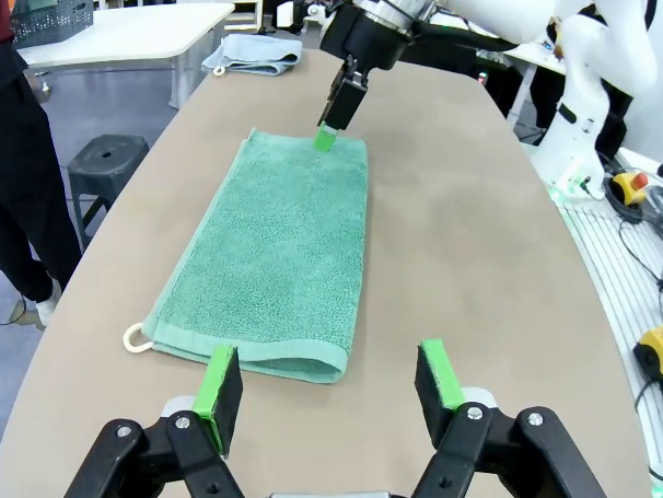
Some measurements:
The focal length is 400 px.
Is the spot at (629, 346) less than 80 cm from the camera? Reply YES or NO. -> YES
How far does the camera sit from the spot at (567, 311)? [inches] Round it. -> about 16 in
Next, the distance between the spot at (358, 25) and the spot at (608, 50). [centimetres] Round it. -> about 56 cm
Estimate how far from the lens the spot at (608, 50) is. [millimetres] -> about 573 mm
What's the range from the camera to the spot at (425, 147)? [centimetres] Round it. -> about 59 cm
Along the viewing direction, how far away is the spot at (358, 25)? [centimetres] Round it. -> about 39 cm
